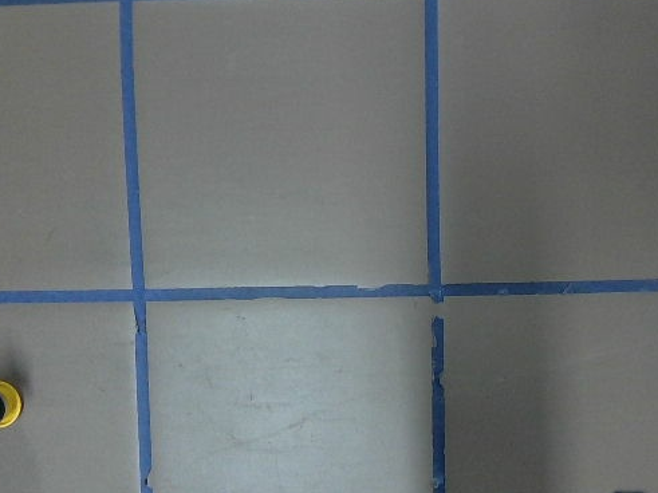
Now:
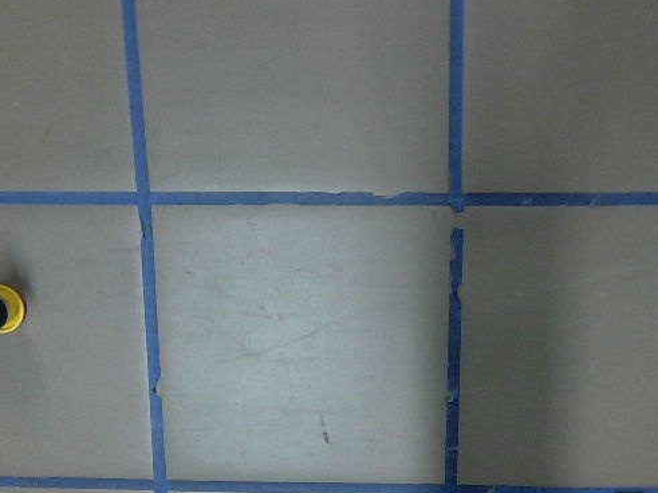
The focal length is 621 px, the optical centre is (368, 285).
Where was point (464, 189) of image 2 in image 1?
[443, 280]
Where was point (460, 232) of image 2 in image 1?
[440, 321]
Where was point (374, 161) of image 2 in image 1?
[357, 256]
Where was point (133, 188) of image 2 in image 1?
[129, 286]
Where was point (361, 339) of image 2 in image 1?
[348, 427]
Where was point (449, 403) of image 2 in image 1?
[435, 489]
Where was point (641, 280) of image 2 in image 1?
[617, 364]
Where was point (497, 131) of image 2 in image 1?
[472, 227]
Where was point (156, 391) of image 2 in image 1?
[147, 483]
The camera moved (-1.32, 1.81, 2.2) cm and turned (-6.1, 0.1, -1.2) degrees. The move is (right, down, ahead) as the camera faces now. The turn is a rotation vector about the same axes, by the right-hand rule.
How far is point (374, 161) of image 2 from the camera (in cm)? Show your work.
In image 1: (357, 256)
Lens distortion: small
Without the rotation = (357, 256) rotated by (6.1, -0.1, 1.2) degrees = (357, 189)
Disparity in y = 189 − 161 = 28 px
Pixels from centre = 189 − 285 = -96 px
Depth = (focal length × move down − pixels from centre × move ahead) ÷ disparity = (621 × 1.81 − (-96) × 2.2) ÷ 28 = (1124.01 − (-211.2)) ÷ 28 = 1335.21 ÷ 28 = 47.7 cm
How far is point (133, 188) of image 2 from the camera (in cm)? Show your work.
In image 1: (129, 286)
Lens distortion: small
Without the rotation = (129, 286) rotated by (6.1, -0.1, 1.2) degrees = (127, 215)
Disparity in y = 215 − 188 = 27 px
Pixels from centre = 215 − 285 = -70 px
Depth = (focal length × move down − pixels from centre × move ahead) ÷ disparity = (621 × 1.81 − (-70) × 2.2) ÷ 27 = (1124.01 − (-154)) ÷ 27 = 1278.01 ÷ 27 = 47.3 cm
